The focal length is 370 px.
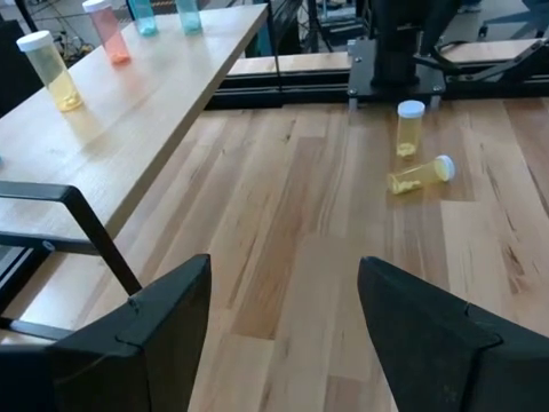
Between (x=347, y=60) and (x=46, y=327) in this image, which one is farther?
(x=347, y=60)

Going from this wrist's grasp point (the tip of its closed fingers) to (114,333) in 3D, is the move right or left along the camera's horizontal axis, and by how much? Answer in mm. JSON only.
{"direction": "left", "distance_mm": 32}

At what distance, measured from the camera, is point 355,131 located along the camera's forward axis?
1.572ft

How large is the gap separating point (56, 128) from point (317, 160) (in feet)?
0.903

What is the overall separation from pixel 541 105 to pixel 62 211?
1.726 ft

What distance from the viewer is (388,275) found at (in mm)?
92

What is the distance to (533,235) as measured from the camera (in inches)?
12.82

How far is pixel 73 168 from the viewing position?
245 millimetres

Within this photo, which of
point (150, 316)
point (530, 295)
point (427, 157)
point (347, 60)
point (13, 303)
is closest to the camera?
point (150, 316)

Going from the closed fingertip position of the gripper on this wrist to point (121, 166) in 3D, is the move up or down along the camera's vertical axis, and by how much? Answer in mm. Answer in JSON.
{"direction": "up", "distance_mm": 46}

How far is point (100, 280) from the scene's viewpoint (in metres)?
0.355

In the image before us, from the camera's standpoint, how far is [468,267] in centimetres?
31.2

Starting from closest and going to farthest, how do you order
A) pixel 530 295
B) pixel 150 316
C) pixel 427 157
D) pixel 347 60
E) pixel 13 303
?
pixel 150 316, pixel 530 295, pixel 13 303, pixel 427 157, pixel 347 60

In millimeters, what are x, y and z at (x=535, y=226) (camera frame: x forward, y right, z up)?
(332, 229, -18)

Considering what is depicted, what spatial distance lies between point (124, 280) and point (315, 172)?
0.270 meters

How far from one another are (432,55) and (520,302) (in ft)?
1.096

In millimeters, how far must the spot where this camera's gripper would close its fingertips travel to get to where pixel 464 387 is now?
54

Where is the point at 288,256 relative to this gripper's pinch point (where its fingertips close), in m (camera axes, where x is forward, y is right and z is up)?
(0.236, 0.008, -0.027)

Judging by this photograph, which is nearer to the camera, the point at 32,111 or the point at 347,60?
the point at 32,111

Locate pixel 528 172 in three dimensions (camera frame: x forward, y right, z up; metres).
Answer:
(0.380, 0.255, 0.034)

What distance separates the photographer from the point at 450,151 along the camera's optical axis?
1.388 feet

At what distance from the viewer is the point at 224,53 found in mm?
357

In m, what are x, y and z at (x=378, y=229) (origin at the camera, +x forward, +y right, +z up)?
(0.355, 0.097, -0.022)

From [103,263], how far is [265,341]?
0.194m

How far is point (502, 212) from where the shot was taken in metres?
0.348

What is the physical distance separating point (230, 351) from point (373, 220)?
18.2 cm

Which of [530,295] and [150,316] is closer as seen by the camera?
[150,316]
